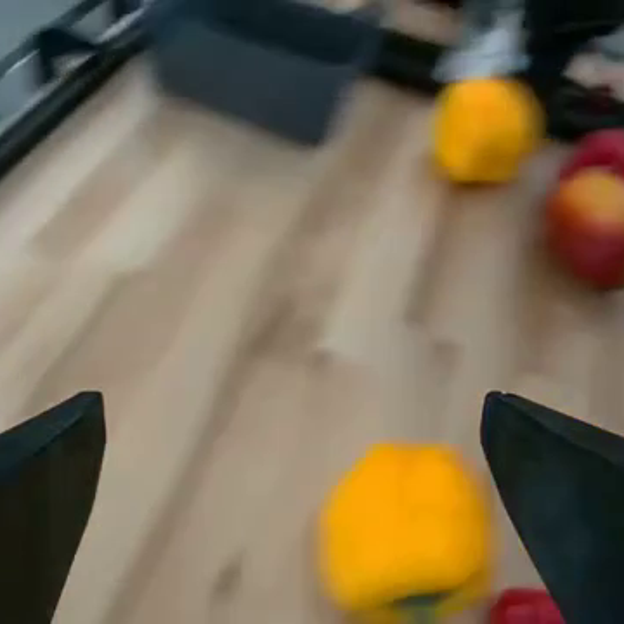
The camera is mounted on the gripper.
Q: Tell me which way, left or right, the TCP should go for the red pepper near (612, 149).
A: Easy: right.
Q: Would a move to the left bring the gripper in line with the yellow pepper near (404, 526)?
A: no
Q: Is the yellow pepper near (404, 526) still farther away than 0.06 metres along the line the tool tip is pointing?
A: yes
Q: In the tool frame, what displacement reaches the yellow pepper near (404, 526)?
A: You'd move 5.9 centimetres right, 11.3 centimetres down and 10.1 centimetres forward.
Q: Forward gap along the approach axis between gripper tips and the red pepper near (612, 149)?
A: Around 35.3 centimetres to go.
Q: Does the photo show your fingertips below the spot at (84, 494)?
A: No.
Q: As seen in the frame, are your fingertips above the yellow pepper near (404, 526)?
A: Yes.
